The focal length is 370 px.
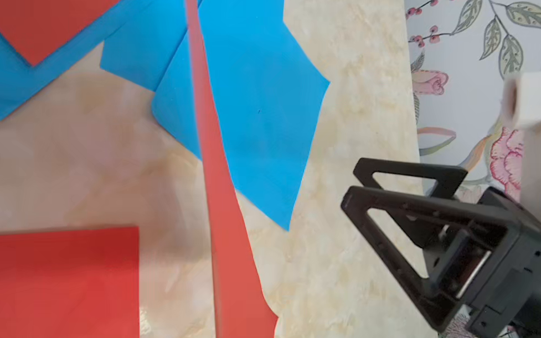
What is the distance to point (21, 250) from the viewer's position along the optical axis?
7.65 inches

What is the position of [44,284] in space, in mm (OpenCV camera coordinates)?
(-132, 63, 202)

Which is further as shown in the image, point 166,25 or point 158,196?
point 166,25

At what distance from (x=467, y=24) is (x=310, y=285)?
58.6 centimetres

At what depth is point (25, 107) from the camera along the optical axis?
20.3cm

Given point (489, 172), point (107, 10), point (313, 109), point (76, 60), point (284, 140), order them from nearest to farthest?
point (76, 60)
point (107, 10)
point (284, 140)
point (313, 109)
point (489, 172)

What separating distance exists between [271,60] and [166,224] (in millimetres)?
202

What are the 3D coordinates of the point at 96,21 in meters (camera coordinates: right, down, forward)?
(-0.121, -0.096, 0.242)

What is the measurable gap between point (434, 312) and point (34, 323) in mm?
219

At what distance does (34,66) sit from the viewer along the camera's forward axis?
0.21m

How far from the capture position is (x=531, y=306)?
22.4cm

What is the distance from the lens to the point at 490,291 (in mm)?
196

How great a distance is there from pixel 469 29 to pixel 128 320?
752 mm

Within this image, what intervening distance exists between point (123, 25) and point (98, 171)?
0.336 ft

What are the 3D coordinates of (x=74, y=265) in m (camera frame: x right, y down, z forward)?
(-0.122, 0.056, 0.217)

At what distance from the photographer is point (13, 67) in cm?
19.9

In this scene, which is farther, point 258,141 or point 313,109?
point 313,109

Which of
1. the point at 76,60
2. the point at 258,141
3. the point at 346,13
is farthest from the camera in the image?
the point at 346,13

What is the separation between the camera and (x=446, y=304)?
20.6 centimetres

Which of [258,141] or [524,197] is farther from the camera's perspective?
[258,141]

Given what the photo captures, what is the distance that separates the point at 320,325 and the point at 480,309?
0.784 ft

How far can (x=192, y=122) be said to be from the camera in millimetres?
300

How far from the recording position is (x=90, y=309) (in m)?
0.22
